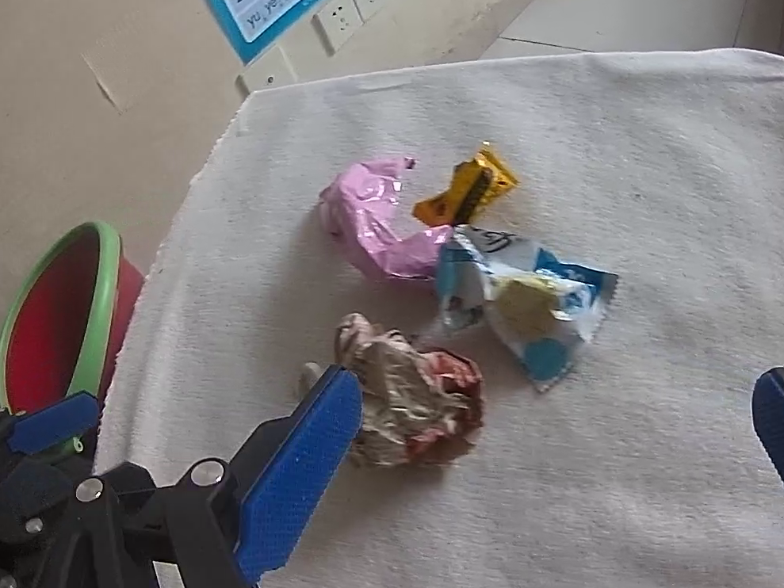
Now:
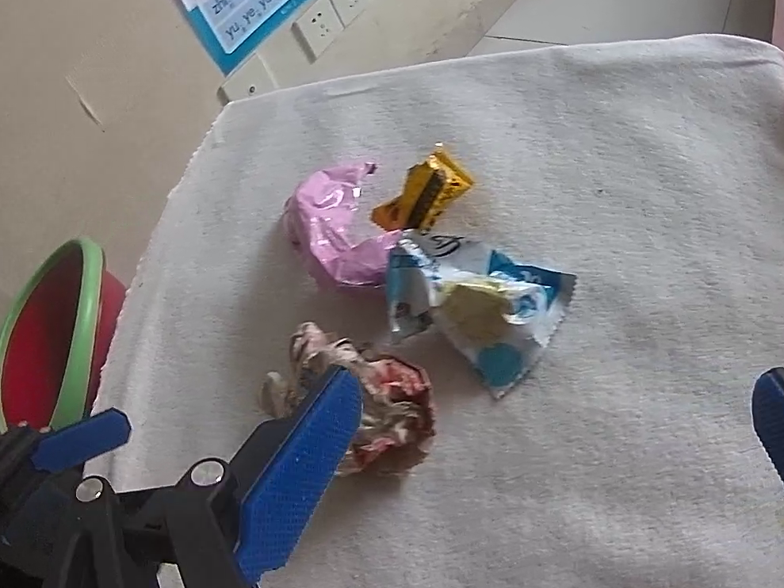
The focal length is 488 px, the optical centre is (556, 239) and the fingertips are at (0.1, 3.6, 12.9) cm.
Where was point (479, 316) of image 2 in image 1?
[528, 311]
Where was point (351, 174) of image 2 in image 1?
[390, 168]
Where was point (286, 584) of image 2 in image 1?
[319, 577]
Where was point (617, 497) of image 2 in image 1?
[657, 486]
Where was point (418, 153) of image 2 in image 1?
[457, 151]
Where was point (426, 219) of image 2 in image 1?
[473, 215]
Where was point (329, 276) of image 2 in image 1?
[378, 267]
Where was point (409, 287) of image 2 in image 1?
[462, 281]
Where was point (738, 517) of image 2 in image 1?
[768, 506]
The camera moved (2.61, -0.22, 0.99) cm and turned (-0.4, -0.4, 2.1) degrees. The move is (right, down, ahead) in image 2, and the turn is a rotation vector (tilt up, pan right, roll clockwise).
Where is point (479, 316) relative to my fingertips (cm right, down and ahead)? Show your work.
Same point in image 1: (528, 311)
Lens distortion: small
Corrected for the turn = (528, 311) rotated by (0.4, 0.4, -2.1) degrees = (534, 308)
Disparity in x = 534 − 479 = 55 px
Pixels from centre = 534 − 556 = -22 px
Depth = (focal length × move right − pixels from centre × move ahead) ÷ disparity = (488 × 2.61 − (-22) × 0.99) ÷ 55 = (1273.68 − (-21.78)) ÷ 55 = 1295.46 ÷ 55 = 23.6 cm
Right of the camera = (x − centre x) × depth ÷ focal length = (479 − 556) × 23.6 ÷ 488 = -3.7 cm
Down from the camera = (y − centre y) × depth ÷ focal length = (316 − 239) × 23.6 ÷ 488 = 3.7 cm
Offset = (right, down, depth) − fingertips = (-3.7, 3.7, 23.6) − (0.1, 3.6, 12.9) = (-3.8, 0.1, 10.7) cm
Between the fingers? no
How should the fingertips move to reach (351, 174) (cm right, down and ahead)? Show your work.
Same point in image 1: (390, 168)
Lens distortion: too large to triangulate
Depth by eye ≈ 30.3 cm
Right of the camera ≈ -13.6 cm
Down from the camera ≈ -4.3 cm
Offset = (right, down, depth) − fingertips = (-13.6, -4.3, 30.3) − (0.1, 3.6, 12.9) = (-13.7, -7.9, 17.4) cm
Between the fingers? no
